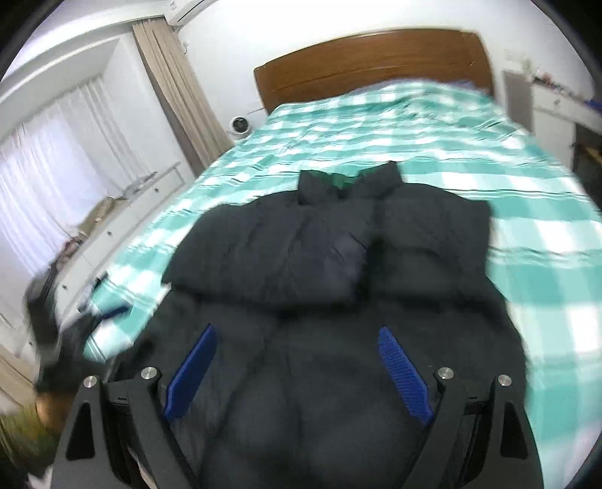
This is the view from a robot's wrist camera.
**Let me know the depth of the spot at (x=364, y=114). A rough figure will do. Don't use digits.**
One hundred six centimetres.

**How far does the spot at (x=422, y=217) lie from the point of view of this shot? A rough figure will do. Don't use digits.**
Twenty-nine centimetres.

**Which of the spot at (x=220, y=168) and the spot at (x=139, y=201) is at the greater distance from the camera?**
The spot at (x=139, y=201).

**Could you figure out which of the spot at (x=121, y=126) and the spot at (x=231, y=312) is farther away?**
The spot at (x=121, y=126).

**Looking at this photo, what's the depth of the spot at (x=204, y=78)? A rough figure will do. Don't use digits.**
One hundred sixty-seven centimetres.

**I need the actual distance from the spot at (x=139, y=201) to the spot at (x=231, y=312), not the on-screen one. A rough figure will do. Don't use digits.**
Two hundred one centimetres.

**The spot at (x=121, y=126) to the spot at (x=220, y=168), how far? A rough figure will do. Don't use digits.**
Two hundred centimetres.

